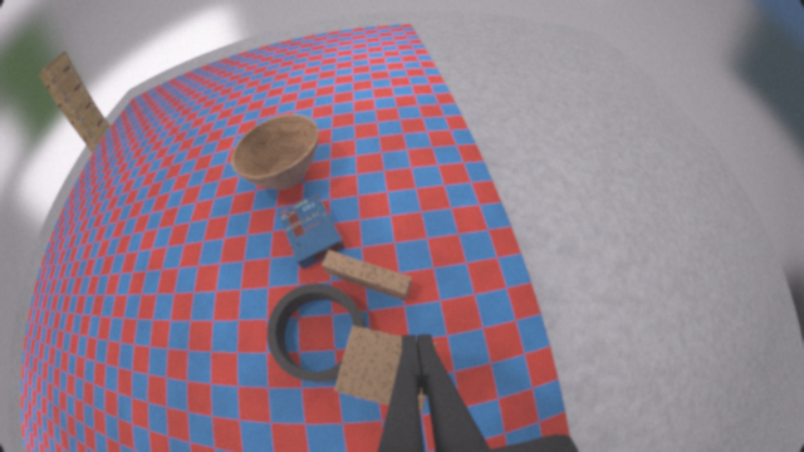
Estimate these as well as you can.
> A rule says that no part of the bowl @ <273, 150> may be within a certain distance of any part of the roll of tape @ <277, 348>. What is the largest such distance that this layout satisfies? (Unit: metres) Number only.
0.127
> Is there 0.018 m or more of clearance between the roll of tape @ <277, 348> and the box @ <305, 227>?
yes
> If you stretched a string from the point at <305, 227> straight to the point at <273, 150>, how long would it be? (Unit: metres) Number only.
0.155
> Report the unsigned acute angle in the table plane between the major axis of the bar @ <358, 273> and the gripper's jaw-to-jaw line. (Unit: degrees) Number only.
21
